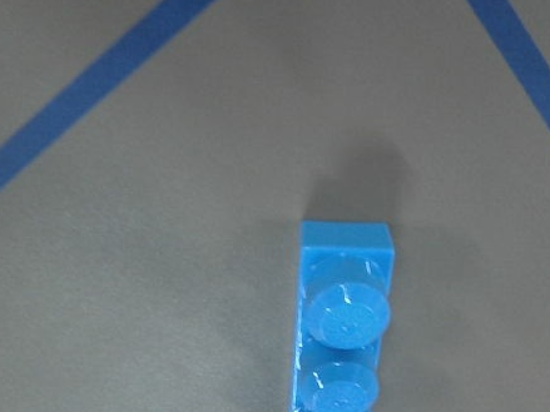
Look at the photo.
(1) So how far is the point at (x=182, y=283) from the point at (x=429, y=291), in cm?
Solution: Approximately 9.7cm
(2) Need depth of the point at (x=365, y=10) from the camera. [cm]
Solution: Approximately 17.9cm
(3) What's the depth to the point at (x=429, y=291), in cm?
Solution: Approximately 22.8cm
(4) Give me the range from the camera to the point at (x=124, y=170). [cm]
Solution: Approximately 20.6cm
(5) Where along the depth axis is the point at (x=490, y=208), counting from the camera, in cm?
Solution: Approximately 21.0cm
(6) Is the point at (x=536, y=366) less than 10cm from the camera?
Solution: No
